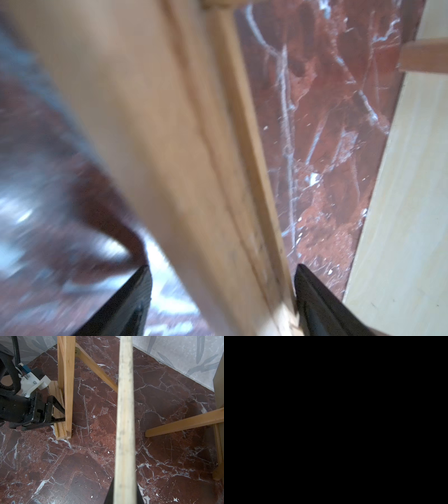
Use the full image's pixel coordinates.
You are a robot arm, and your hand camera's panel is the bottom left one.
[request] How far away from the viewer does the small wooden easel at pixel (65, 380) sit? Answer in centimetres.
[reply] ~20.9 centimetres
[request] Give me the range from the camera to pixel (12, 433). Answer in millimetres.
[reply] ~380 millimetres
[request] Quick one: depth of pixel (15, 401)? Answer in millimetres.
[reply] ~241 millimetres
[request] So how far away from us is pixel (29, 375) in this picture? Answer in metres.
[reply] ~0.267 metres
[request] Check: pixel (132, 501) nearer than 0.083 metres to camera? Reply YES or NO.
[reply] YES
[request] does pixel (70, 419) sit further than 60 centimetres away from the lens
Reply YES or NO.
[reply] NO
